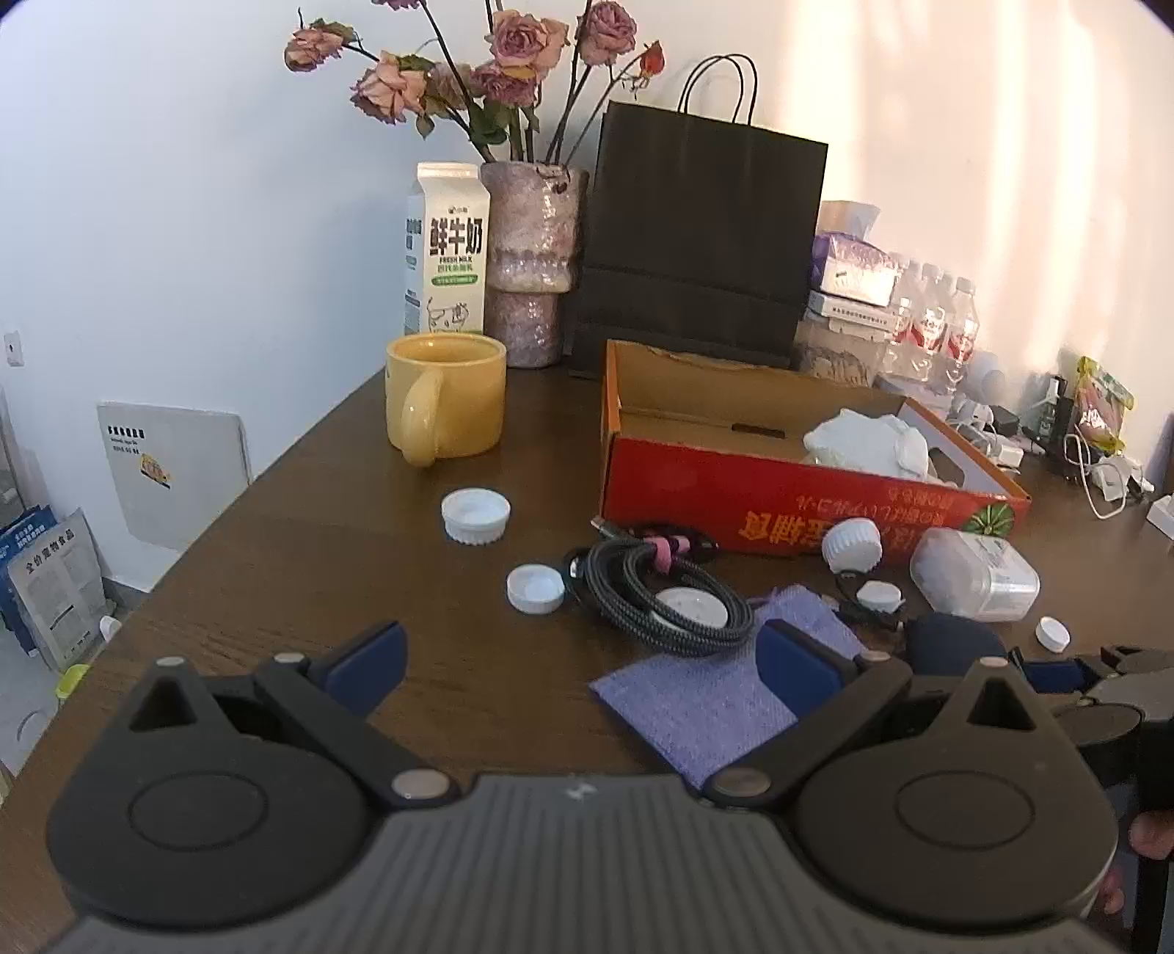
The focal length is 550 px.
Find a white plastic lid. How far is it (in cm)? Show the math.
Pixel: (536, 588)
Endpoints: (506, 589), (564, 589)
Size in the image = 564 − 506 = 58 px
True size ≈ 3.0 cm
Depth = focal length × true size / size in the image = 550 × 3.0 / 58 = 28.4 cm
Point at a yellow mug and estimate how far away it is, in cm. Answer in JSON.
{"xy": [446, 379], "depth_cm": 37.9}
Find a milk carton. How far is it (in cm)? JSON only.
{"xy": [450, 200], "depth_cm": 49.5}
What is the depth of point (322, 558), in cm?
29.2
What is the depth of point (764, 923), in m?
0.036
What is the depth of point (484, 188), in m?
0.517
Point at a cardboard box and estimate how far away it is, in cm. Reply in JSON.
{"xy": [723, 432], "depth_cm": 53.1}
